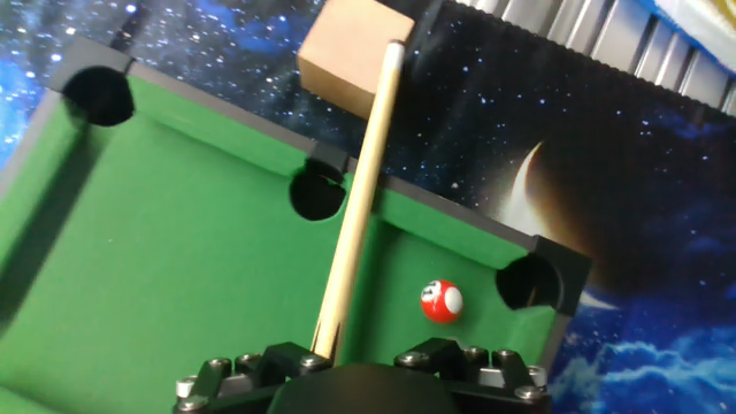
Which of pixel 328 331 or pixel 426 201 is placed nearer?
pixel 328 331

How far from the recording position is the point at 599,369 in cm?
38.0

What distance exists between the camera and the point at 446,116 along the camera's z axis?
15.74 inches

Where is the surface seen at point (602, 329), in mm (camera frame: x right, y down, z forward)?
(170, 94, 385)

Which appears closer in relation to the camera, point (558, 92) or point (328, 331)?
point (328, 331)

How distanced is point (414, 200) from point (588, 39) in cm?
22.4

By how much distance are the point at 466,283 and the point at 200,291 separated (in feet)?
0.537

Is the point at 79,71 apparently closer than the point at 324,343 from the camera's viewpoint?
No

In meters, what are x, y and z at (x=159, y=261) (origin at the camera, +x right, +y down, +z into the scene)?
(-0.129, 0.036, 0.317)

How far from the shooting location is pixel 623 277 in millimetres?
391

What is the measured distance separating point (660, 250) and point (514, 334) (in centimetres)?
16.1

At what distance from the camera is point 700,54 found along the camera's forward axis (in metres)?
0.425

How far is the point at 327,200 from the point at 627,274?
0.767ft

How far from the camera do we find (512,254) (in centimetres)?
31.6

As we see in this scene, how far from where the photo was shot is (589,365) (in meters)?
0.380

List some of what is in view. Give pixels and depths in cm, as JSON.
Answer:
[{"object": "pool ball", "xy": [443, 301], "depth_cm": 30.1}, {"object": "cue stick", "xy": [359, 197], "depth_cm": 30.3}, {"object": "mini pool table", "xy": [173, 265], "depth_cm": 31.7}, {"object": "wooden block", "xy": [353, 43], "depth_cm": 34.2}]

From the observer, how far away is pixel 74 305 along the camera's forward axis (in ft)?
1.016

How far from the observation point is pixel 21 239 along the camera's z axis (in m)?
0.303
